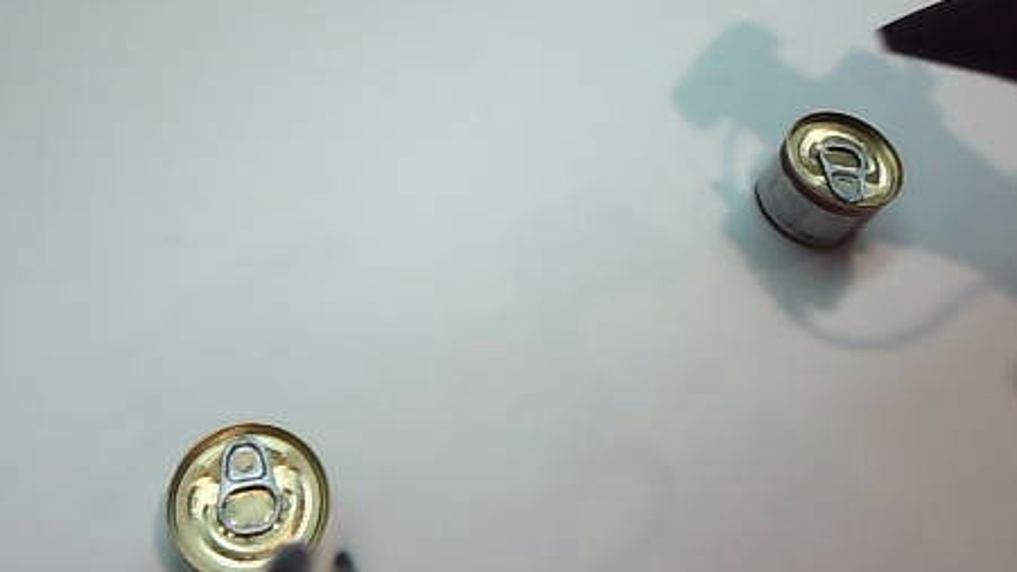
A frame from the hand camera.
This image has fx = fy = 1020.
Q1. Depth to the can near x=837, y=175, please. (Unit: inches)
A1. 18.4

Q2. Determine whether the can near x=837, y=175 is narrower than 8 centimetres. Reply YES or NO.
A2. YES

